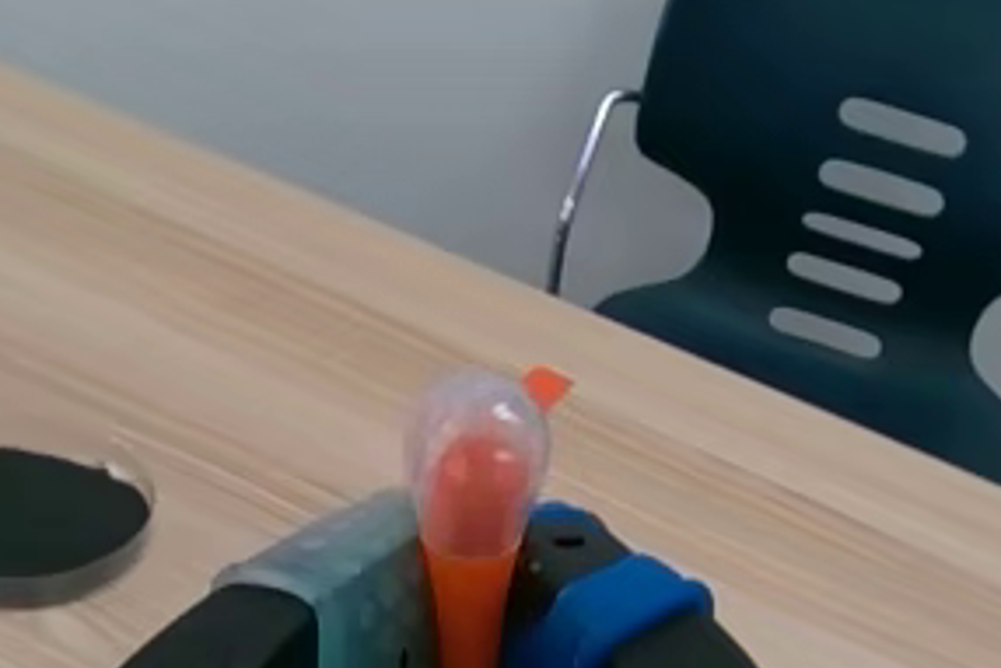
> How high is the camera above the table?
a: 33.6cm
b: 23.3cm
a
